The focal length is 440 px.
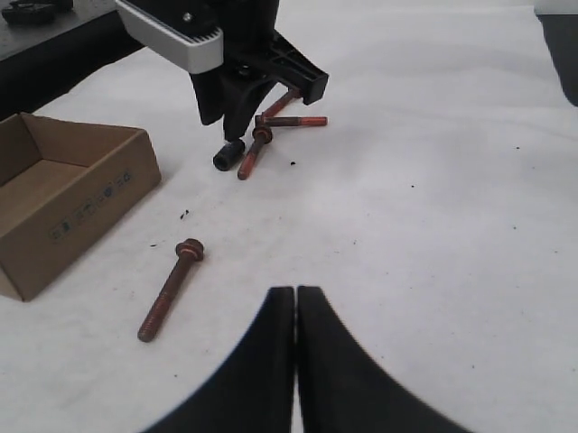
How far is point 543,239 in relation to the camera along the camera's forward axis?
29.5cm

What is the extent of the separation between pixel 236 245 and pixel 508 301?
17.8 centimetres

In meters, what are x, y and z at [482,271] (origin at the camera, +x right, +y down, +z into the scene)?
(0.120, 0.046, 0.279)

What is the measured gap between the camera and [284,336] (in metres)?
0.09

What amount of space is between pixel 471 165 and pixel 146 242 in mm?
268

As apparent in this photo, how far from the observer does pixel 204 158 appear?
42.9 centimetres

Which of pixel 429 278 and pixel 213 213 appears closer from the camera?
pixel 429 278

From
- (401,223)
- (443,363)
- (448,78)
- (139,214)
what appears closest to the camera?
(443,363)

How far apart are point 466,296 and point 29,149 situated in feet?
1.34

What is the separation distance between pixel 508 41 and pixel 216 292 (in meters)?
0.53

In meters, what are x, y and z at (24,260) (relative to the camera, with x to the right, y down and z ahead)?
(-0.168, 0.040, 0.286)

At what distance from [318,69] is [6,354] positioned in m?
0.27

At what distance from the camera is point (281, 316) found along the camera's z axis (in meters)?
0.10

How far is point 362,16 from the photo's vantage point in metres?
0.76

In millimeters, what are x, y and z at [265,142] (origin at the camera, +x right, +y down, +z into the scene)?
(-24, -53, 437)

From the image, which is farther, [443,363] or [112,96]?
[112,96]

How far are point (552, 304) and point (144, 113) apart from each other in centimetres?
44.9

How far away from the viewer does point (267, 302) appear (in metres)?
0.10

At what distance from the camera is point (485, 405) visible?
8.34 inches

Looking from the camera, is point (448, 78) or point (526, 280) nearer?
point (526, 280)

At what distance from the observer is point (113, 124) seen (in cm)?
51.2

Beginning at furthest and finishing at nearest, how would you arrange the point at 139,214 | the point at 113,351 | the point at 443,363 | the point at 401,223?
the point at 139,214, the point at 401,223, the point at 113,351, the point at 443,363

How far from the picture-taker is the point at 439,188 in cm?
35.2
